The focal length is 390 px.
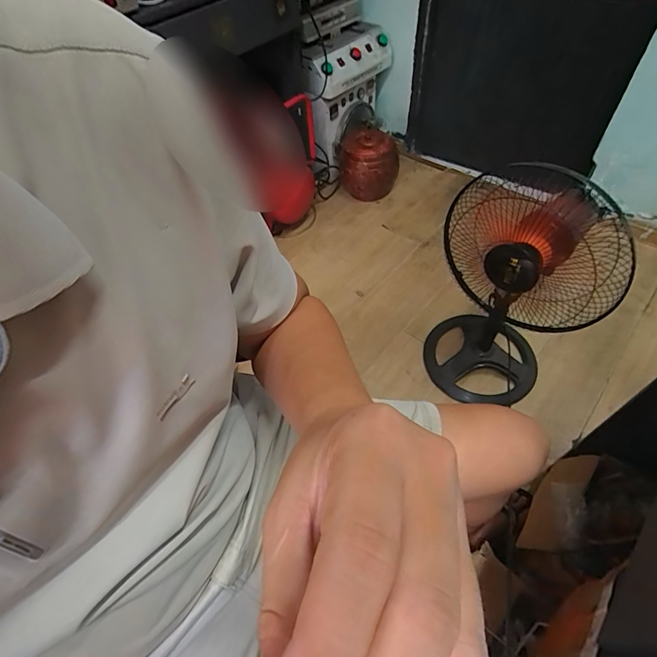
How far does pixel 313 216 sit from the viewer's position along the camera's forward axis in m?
1.708

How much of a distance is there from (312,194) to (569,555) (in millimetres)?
1485

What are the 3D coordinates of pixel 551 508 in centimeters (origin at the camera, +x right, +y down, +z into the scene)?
(41.6, 33.6, 73.0)

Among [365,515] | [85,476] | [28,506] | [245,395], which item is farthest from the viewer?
[245,395]

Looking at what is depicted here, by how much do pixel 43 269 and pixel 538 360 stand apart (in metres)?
1.263

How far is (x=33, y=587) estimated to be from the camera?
22.7 centimetres

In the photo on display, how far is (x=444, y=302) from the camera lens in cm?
137.9

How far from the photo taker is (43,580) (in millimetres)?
231

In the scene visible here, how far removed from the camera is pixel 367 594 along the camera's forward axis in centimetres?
9.7

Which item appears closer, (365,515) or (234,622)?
(365,515)

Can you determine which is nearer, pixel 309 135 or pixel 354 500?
pixel 354 500

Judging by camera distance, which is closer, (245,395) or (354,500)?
(354,500)

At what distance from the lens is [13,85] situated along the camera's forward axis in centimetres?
16.6

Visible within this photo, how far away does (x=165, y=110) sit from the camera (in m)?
0.207

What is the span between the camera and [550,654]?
20.99 inches

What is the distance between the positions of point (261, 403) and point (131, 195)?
1.028 ft

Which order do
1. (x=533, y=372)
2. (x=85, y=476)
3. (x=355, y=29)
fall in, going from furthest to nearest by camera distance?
1. (x=355, y=29)
2. (x=533, y=372)
3. (x=85, y=476)

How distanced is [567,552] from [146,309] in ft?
2.609

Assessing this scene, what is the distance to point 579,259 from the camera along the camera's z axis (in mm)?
646

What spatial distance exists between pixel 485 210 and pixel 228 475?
2.234 feet

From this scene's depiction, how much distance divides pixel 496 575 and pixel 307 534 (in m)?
0.762

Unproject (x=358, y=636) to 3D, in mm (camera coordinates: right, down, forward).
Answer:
(7, 73, 92)

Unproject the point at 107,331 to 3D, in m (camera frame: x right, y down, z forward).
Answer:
(-0.116, 0.002, 0.206)
